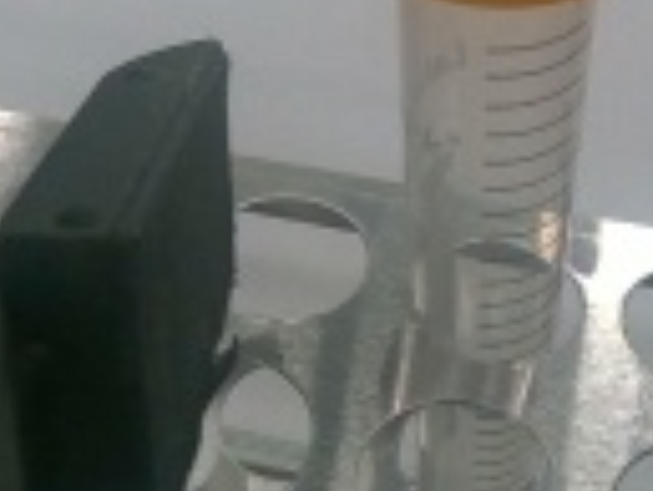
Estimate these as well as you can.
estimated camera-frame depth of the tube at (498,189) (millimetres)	96
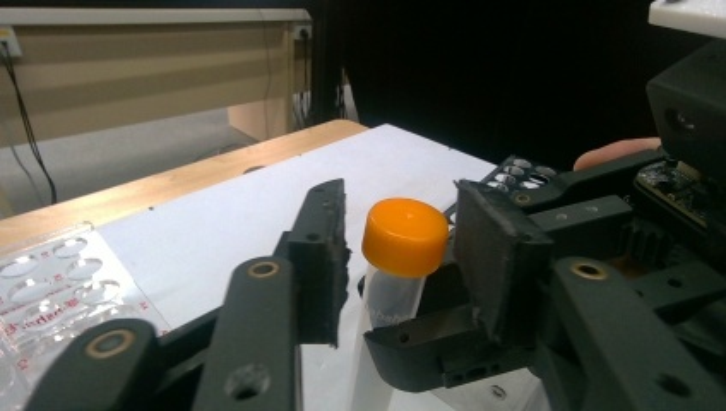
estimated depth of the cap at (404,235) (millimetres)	88
